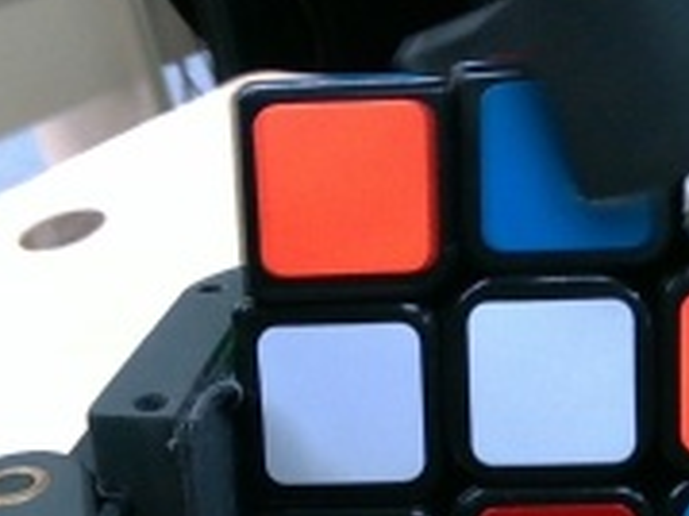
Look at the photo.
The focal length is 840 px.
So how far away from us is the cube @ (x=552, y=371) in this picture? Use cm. ~8.0 centimetres
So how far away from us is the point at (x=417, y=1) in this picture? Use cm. ~137.9 centimetres
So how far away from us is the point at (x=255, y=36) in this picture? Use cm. ~157.2 centimetres
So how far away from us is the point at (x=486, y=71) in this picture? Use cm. ~7.9 centimetres
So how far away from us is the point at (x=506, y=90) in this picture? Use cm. ~7.8 centimetres
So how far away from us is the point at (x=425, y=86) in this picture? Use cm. ~8.0 centimetres
